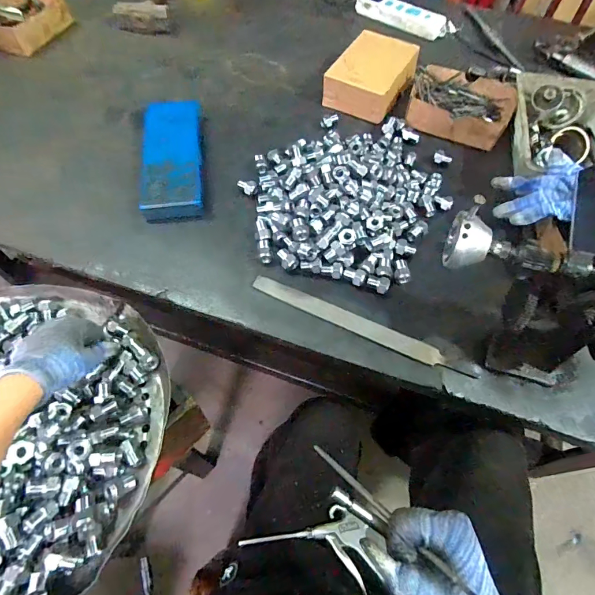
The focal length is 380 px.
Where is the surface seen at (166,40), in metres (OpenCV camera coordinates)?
(-0.285, -0.558, 0.830)

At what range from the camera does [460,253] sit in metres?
0.346

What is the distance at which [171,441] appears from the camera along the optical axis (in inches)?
22.07

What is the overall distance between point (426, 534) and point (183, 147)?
60.1 centimetres

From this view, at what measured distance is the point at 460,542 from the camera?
27.2 centimetres

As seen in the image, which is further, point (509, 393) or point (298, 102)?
point (298, 102)

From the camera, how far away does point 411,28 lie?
2.820ft

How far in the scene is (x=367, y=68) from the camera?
0.685 m

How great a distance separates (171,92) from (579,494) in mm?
1312

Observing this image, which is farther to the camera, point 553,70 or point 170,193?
point 553,70

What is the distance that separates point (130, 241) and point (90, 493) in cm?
33.7

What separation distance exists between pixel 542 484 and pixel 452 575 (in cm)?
93.2

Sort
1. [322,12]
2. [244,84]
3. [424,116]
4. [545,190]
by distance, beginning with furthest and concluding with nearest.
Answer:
[322,12] → [244,84] → [424,116] → [545,190]

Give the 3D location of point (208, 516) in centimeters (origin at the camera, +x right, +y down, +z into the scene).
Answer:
(-20.9, 51.3, 89.4)

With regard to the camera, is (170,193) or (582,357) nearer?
(582,357)

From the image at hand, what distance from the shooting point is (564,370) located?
0.464 meters

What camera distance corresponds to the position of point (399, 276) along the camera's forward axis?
0.517 metres

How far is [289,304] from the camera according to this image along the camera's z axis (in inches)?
20.32

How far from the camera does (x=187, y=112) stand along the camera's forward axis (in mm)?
638

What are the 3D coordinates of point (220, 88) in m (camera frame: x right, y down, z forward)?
(-0.148, -0.400, 0.732)

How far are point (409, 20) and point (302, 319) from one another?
30.38 inches

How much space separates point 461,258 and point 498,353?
18.8cm

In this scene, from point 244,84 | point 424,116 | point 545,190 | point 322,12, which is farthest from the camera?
point 322,12
